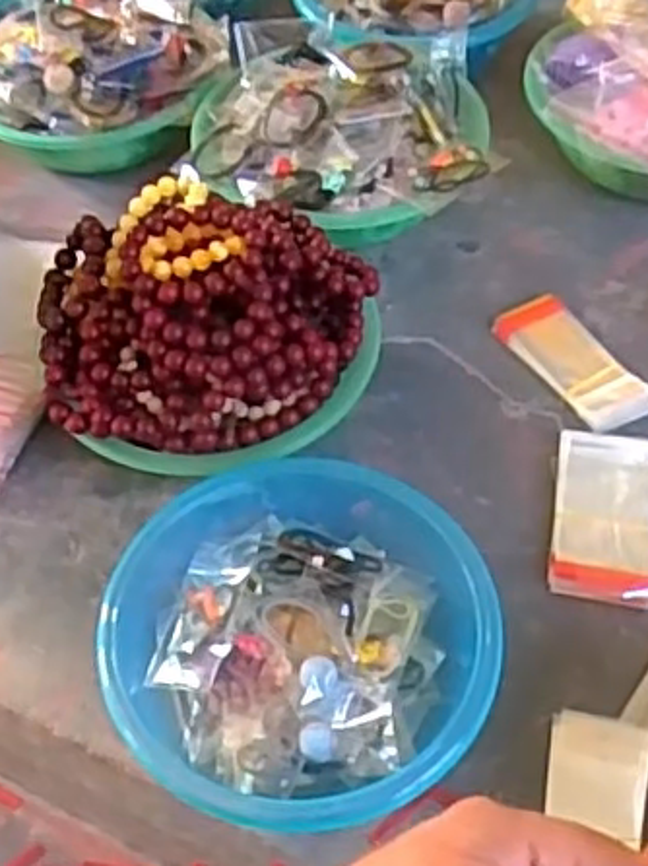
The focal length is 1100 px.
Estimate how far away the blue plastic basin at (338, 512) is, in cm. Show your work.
Edges: (95, 645), (504, 645)
True span: about 24.5 cm
Apparent span = 504 - 95 = 409 px
Depth = focal length * true span / apparent span = 1100 * 24.5 / 409 = 65.9 cm
